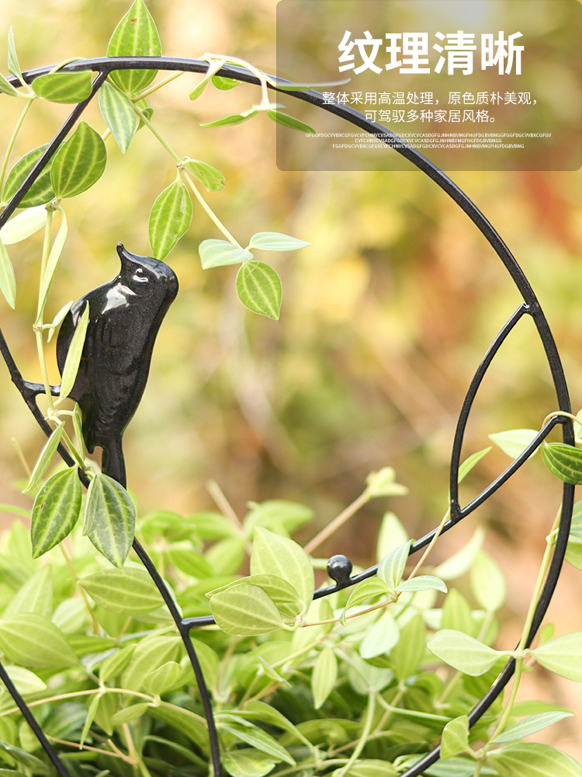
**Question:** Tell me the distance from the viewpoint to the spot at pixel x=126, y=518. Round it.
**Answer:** 36 centimetres.

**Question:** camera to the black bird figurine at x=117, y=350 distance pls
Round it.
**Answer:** 37 centimetres.

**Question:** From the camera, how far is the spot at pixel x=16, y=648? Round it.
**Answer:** 41 centimetres.

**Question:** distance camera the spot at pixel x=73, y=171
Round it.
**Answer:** 36 centimetres.

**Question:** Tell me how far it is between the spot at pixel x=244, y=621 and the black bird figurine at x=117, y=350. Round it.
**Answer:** 11 centimetres.

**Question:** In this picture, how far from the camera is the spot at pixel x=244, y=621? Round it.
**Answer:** 37 centimetres.

